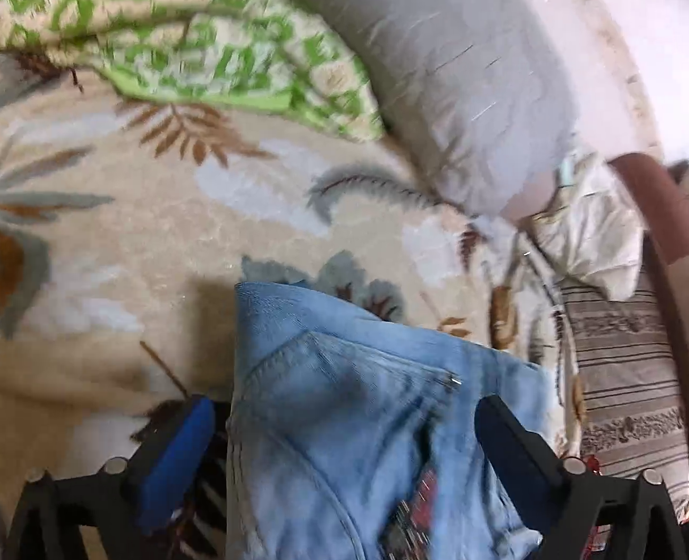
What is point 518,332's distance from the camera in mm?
435

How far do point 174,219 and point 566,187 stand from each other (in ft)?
2.443

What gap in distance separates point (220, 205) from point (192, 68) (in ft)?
0.455

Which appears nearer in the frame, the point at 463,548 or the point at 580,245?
the point at 463,548

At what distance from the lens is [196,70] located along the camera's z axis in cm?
21.4

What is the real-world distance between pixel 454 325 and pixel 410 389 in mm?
207

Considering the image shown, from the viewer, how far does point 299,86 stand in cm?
30.6

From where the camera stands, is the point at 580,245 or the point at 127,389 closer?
the point at 127,389

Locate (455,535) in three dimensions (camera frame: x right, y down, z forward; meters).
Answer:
(0.060, 0.133, 0.124)

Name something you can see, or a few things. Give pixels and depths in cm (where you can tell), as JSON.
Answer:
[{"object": "crumpled green-and-cream checked cloth", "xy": [175, 33]}, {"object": "cream leaf-patterned blanket", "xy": [79, 260], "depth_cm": 13.0}]

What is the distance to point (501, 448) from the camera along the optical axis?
0.281 ft

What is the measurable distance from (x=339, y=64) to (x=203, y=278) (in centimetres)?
28.2

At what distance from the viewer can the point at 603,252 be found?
596 mm

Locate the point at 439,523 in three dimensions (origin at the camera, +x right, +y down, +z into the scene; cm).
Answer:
(4.8, 12.1, 12.3)

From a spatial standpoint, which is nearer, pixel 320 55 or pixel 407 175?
pixel 320 55

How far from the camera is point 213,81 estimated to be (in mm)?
231

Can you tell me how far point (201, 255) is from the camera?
0.184 m

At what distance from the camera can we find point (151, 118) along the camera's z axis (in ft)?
0.625
